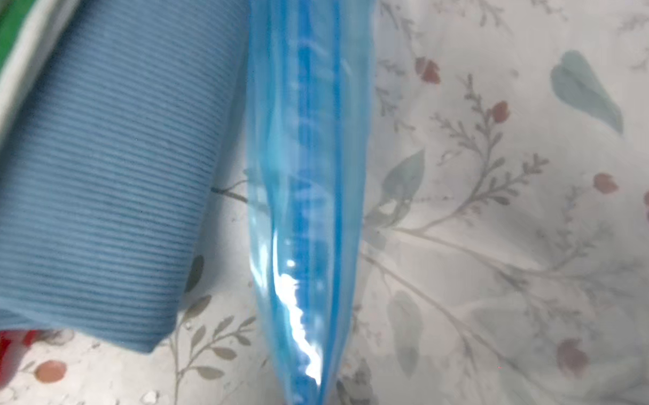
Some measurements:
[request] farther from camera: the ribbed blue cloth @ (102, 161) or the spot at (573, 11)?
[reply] spot at (573, 11)
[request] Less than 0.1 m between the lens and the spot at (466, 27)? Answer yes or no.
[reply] No
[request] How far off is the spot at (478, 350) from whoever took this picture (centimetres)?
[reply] 10.8
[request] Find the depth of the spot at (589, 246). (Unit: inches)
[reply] 4.8
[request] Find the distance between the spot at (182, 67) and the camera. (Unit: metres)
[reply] 0.083
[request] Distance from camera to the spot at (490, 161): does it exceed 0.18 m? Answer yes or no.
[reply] No
